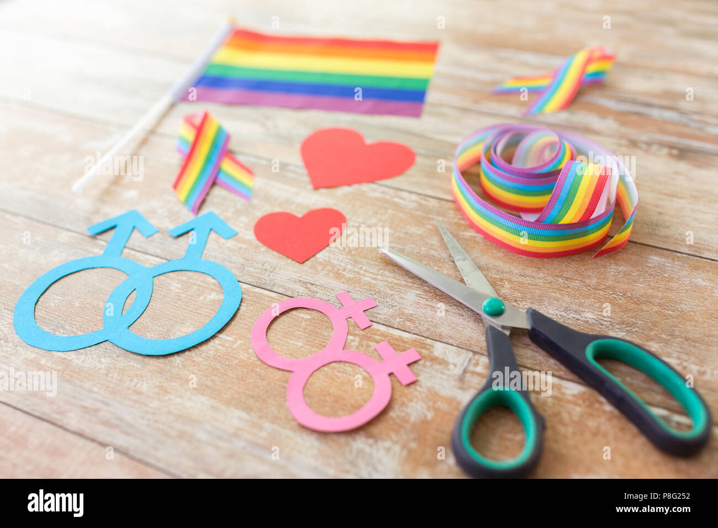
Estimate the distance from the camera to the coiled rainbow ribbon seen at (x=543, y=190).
0.575m

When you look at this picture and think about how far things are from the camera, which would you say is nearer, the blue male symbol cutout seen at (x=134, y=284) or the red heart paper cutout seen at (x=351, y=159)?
the blue male symbol cutout

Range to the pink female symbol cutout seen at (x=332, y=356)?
0.495m

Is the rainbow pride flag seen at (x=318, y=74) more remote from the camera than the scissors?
yes

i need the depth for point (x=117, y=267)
0.550m

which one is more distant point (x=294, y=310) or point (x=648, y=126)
point (x=648, y=126)

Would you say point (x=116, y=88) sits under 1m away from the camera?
yes

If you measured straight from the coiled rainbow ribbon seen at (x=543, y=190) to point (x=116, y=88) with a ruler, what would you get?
0.360m

